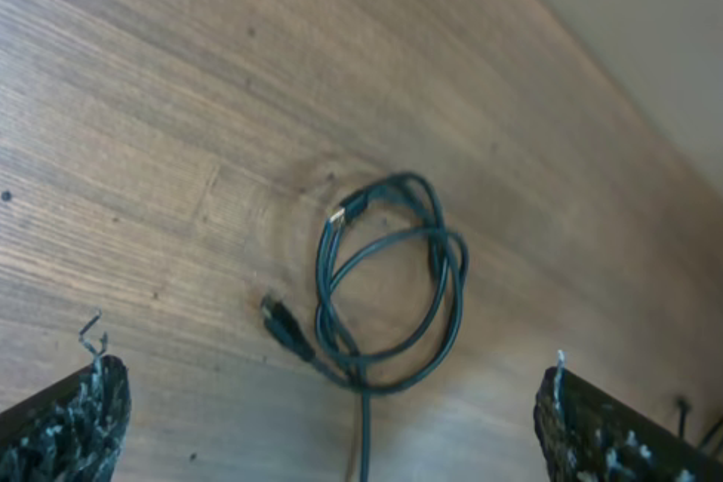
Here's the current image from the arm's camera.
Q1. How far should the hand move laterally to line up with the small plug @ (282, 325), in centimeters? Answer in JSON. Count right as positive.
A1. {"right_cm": -3.7}

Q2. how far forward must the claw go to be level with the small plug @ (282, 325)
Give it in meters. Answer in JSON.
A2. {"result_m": 0.176}

